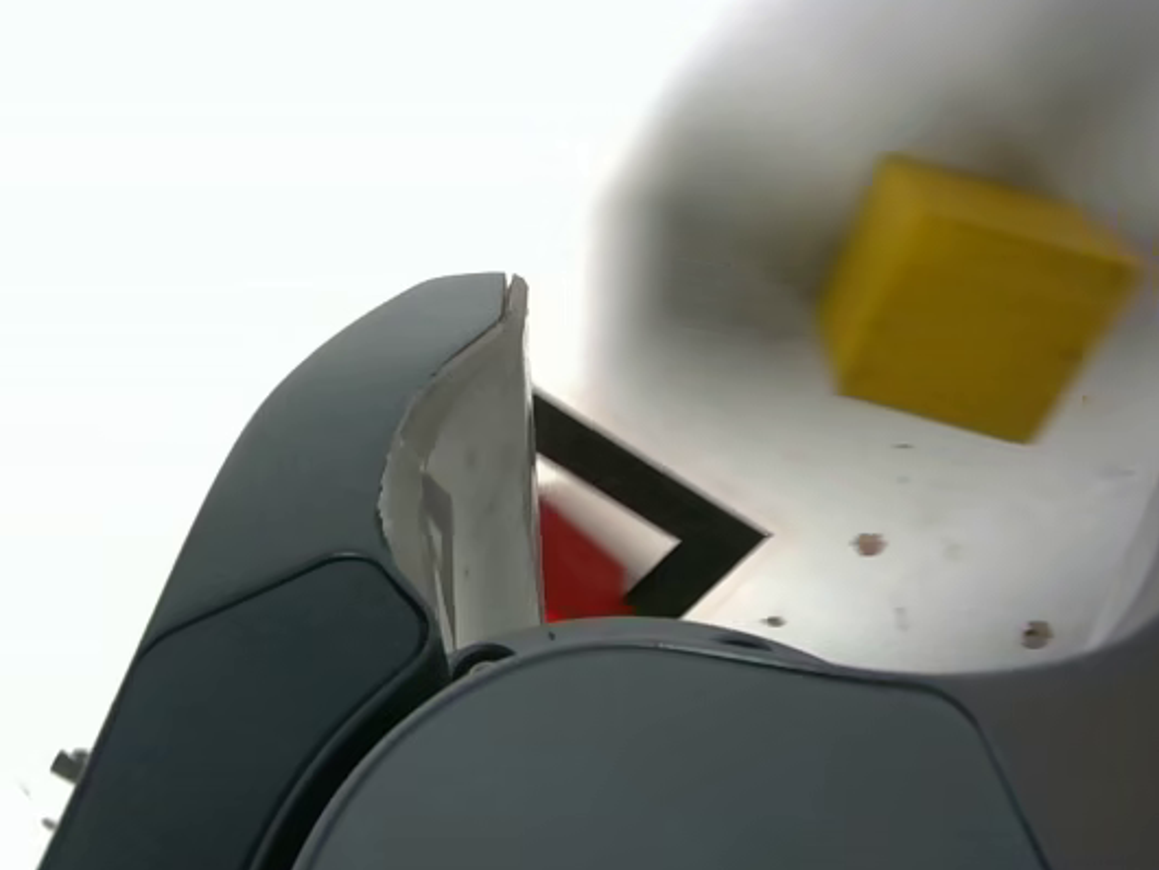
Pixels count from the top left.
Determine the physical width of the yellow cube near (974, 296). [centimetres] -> ~5.4 centimetres
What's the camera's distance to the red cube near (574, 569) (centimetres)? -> ~23.5 centimetres
